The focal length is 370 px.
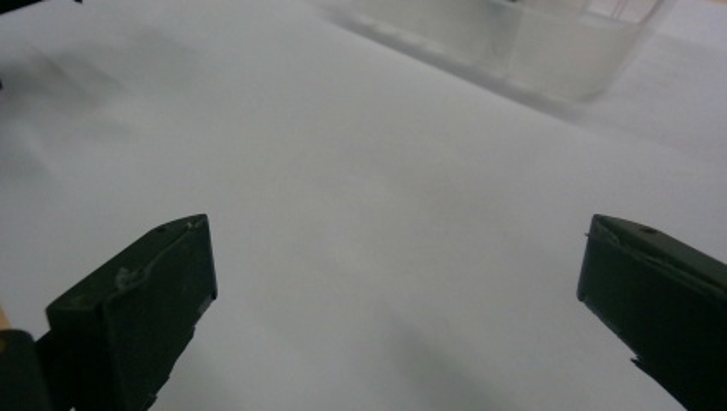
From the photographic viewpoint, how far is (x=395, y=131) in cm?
24.0

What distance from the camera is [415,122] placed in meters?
0.24

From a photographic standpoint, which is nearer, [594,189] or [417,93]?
[594,189]

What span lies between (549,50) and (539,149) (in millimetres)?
62

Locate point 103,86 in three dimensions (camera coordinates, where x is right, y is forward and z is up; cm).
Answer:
(-20.3, 28.9, 9.3)

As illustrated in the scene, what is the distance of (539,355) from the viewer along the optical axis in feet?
0.50

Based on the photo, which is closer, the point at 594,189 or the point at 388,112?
the point at 594,189

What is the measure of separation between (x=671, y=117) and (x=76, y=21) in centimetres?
49.9

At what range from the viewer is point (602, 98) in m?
0.24

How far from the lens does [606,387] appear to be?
0.14 meters

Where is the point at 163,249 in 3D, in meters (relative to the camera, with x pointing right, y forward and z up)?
(-0.037, 0.069, -0.008)

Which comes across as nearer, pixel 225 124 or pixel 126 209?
pixel 126 209

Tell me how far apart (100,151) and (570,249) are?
0.29 m

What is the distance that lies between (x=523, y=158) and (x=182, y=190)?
20.2 cm

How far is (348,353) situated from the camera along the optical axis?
6.27 inches

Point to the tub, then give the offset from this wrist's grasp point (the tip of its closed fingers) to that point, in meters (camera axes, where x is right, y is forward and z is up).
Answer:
[530, 43], offset (0.096, 0.119, 0.107)

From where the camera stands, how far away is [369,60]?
0.29 metres

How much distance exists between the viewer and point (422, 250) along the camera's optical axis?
185 mm
